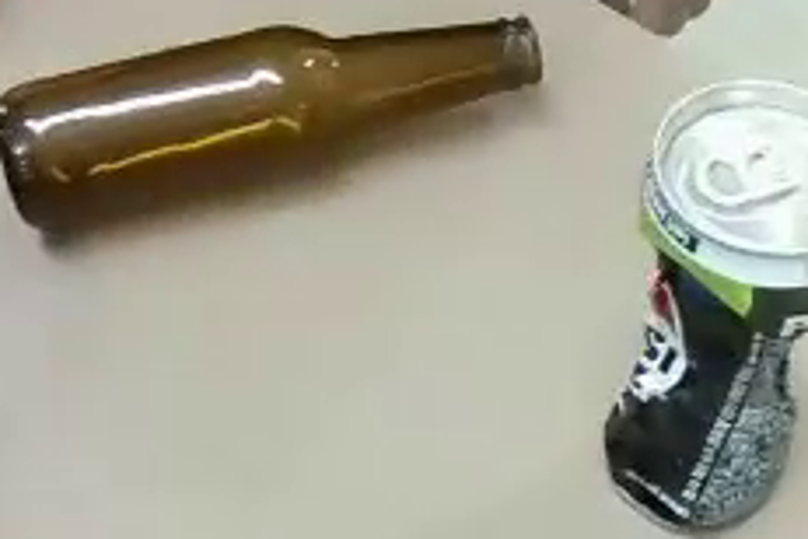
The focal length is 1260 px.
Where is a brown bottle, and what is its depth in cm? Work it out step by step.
Location: (96, 141)
Opposite edges: (6, 167), (529, 25)
Apparent size = √((529 − 6)² + (167 − 25)²) = 542 px
True size ≈ 19.1 cm
Distance = focal length × true size ÷ apparent size = 1260 × 19.1 ÷ 542 = 44.4 cm
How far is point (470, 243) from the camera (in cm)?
42.7
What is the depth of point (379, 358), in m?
0.409
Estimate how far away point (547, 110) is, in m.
0.453
